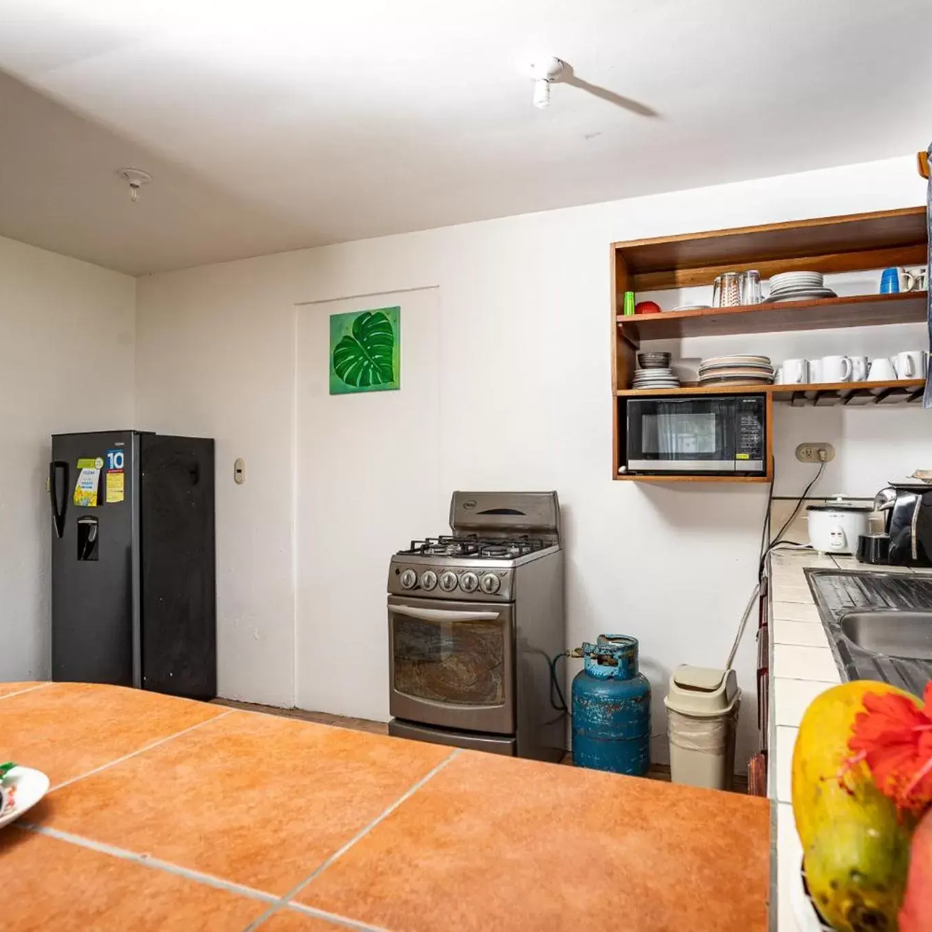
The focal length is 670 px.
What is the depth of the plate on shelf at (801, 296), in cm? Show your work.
Opposite edges: (767, 297), (836, 293)
Real span ≈ 25.7 cm
Span in the image = √((836 - 767)² + (297 - 293)²) = 69 px
Distance = focal length · real span / span in the image = 670 · 25.7 / 69 = 249.6 cm
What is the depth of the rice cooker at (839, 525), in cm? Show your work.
Opposite edges: (807, 511), (872, 511)
Real span ≈ 23.8 cm
Span in the image = 872 - 807 = 65 px
Distance = focal length · real span / span in the image = 670 · 23.8 / 65 = 245.3 cm
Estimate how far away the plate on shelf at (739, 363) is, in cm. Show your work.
Opposite edges: (700, 362), (770, 361)
Real span ≈ 27.1 cm
Span in the image = √((770 - 700)² + (362 - 361)²) = 70 px
Distance = focal length · real span / span in the image = 670 · 27.1 / 70 = 259.4 cm
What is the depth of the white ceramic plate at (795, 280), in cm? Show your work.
Opposite edges: (768, 282), (823, 277)
Real span ≈ 21.0 cm
Span in the image = √((823 - 768)² + (282 - 277)²) = 55 px
Distance = focal length · real span / span in the image = 670 · 21.0 / 55 = 255.8 cm
